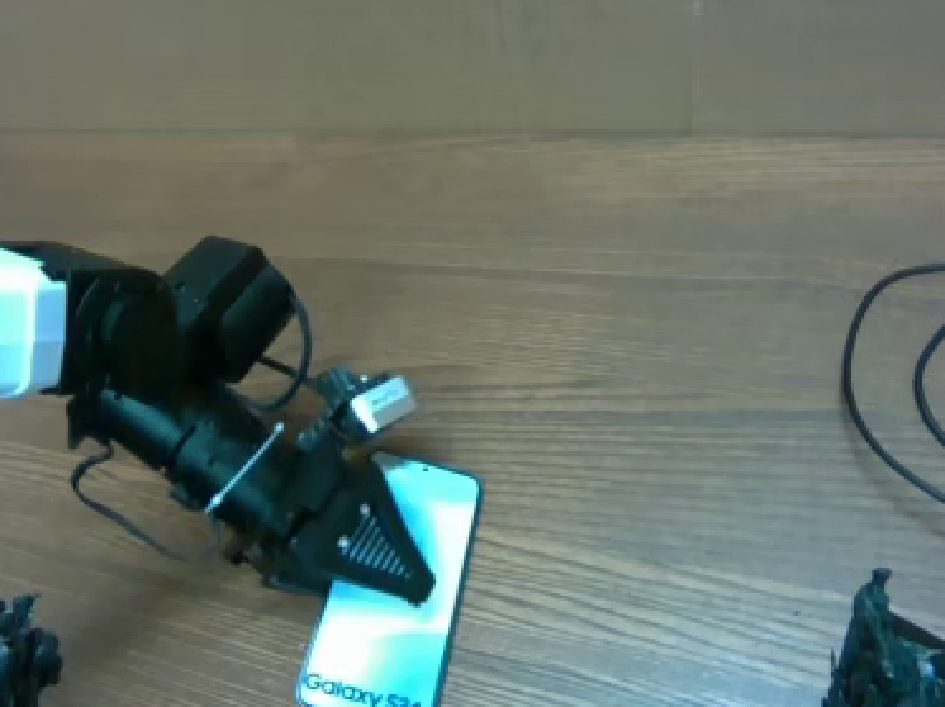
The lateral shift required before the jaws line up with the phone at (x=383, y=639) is 3 centimetres to the left.
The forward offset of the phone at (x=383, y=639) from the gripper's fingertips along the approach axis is 28 centimetres.
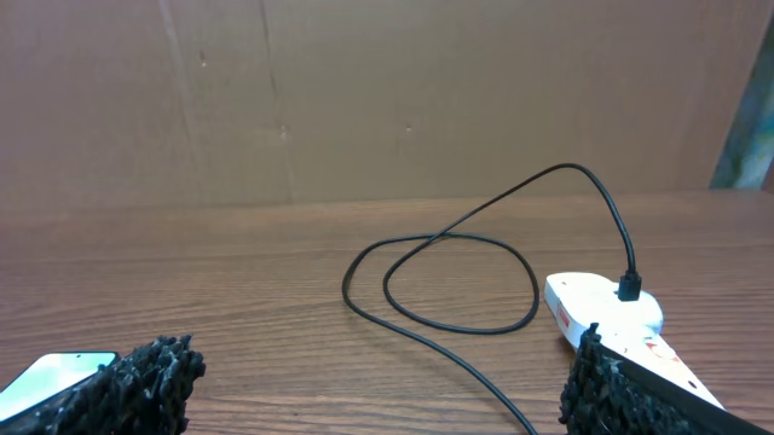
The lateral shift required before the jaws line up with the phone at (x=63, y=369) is 27 centimetres to the left.
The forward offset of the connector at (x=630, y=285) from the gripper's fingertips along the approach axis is 17 centimetres.
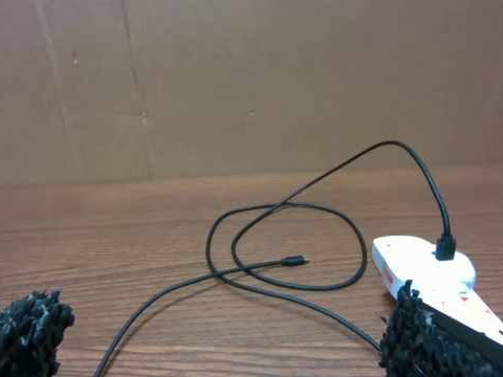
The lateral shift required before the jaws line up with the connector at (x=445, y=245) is 18 centimetres to the right.
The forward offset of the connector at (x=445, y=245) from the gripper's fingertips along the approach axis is 17 centimetres.
